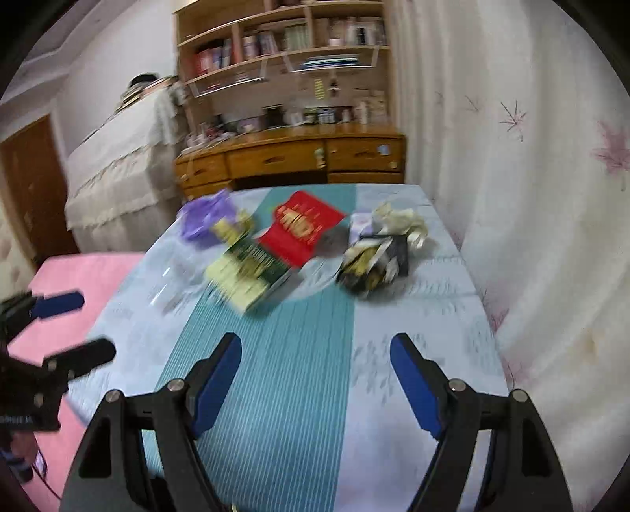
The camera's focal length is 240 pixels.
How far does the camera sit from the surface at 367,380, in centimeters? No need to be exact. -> 22 cm.
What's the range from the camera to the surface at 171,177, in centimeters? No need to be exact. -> The camera is 114 cm from the surface at 171,177.
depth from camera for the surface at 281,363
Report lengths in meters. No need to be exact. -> Approximately 0.25 m.
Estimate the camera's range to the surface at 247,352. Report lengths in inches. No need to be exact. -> Roughly 10 in.
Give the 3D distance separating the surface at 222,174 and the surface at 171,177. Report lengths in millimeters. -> About 383 mm.
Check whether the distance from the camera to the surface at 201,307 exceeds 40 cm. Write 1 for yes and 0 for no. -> 0
